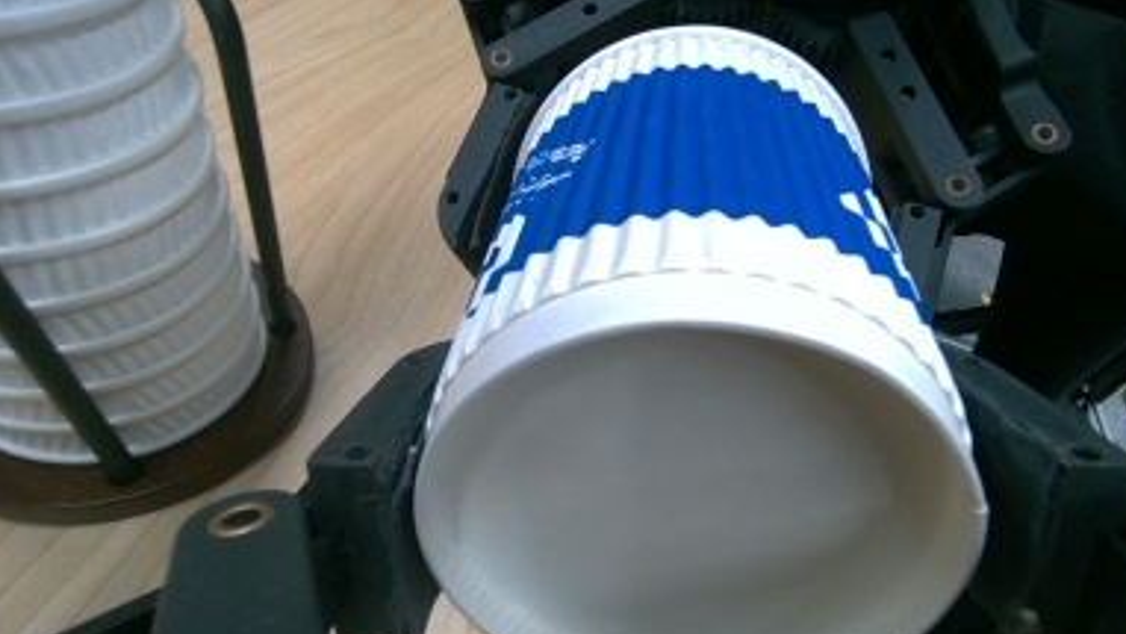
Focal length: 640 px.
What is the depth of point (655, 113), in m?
0.082
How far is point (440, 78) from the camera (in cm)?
37.8
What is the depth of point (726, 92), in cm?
8.6
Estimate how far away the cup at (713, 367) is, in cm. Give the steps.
Actual size ~ 5.6 cm
Opposite edges: (416, 481), (915, 291)
Size in pixels = sqrt((915 - 416)**2 + (481 - 291)**2) = 534 px
Distance from the camera = focal length * actual size / size in pixels = 640 * 5.6 / 534 = 6.7 cm
